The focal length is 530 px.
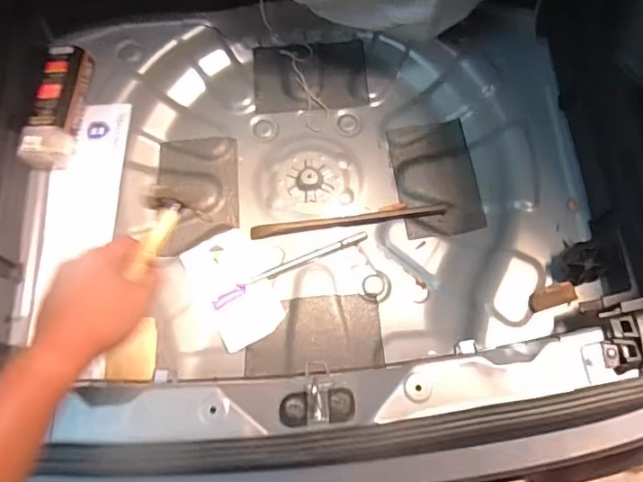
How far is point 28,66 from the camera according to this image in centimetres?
91.4

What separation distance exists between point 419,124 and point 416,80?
9.7 centimetres

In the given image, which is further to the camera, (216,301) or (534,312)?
(216,301)

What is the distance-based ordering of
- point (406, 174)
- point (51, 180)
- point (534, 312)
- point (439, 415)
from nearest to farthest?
point (439, 415), point (534, 312), point (51, 180), point (406, 174)

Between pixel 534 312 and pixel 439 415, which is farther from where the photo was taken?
pixel 534 312

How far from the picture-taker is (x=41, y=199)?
91.6 centimetres

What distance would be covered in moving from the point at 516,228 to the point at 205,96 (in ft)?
2.08

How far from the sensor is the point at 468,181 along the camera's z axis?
965 millimetres

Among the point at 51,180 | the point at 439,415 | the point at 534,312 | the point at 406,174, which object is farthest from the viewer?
the point at 406,174

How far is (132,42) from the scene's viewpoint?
40.05 inches

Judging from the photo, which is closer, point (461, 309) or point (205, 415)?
point (205, 415)

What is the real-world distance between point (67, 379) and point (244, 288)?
0.53 m

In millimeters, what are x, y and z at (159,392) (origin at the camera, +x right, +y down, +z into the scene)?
(-211, 198, 713)

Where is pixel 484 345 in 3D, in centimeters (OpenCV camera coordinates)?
(26.1, 16.6, 83.2)

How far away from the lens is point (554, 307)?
0.82m

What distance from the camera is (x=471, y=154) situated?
0.97 m

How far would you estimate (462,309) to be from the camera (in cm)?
88.1

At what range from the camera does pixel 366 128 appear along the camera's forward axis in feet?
3.32

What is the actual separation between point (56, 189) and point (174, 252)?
220mm

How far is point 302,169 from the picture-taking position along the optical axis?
0.97 meters

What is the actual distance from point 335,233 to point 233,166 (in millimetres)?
236

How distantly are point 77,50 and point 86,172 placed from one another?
208mm

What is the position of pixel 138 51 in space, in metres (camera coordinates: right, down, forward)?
(-0.352, -0.369, 1.028)
